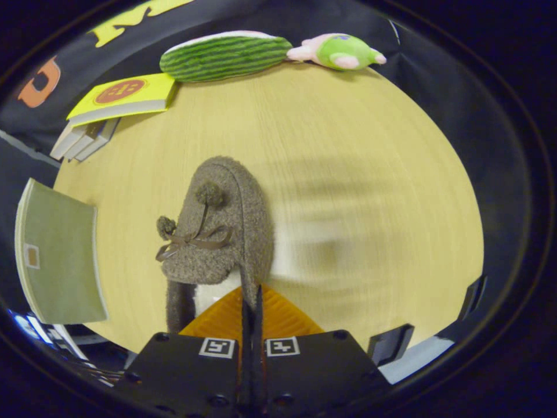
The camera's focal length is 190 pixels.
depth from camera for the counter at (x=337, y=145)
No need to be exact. 23 centimetres
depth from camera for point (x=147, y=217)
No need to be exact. 23 centimetres
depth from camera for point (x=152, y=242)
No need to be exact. 22 centimetres
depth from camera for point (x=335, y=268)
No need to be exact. 18 centimetres
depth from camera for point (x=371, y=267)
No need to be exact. 18 centimetres
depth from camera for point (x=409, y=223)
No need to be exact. 19 centimetres
